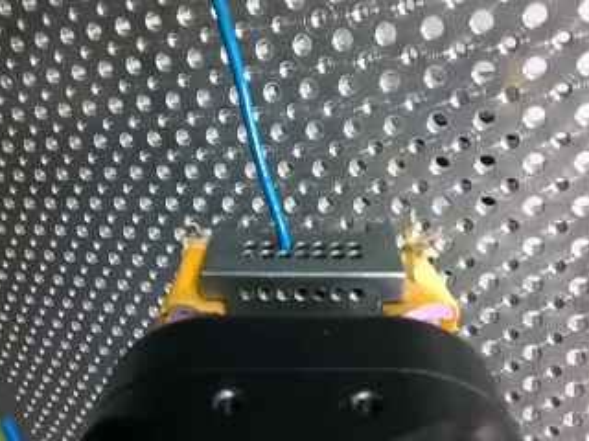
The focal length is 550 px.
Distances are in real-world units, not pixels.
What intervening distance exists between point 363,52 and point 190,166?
4.89 inches

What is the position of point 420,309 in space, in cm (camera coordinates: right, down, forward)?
(2.7, 1.9, 11.8)

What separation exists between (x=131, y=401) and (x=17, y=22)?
0.32 meters

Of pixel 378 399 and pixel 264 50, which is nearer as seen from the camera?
pixel 378 399

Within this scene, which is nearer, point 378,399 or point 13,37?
point 378,399

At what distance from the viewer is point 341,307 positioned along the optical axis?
119 mm

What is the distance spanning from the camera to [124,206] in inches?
14.03

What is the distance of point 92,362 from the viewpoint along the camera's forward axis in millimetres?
439

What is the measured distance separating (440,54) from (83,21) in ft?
0.64

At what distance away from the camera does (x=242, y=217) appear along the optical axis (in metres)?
0.32

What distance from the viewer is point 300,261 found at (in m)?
0.12

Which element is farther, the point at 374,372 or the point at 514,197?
the point at 514,197

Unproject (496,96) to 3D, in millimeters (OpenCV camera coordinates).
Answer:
(87, -53, 237)

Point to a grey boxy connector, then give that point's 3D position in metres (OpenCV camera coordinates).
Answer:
[299, 263], at (0.001, 0.009, 0.119)

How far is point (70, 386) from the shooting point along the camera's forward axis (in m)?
0.47

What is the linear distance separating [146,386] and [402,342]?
0.123 ft

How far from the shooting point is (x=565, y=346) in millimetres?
273

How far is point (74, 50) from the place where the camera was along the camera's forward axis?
0.32 m
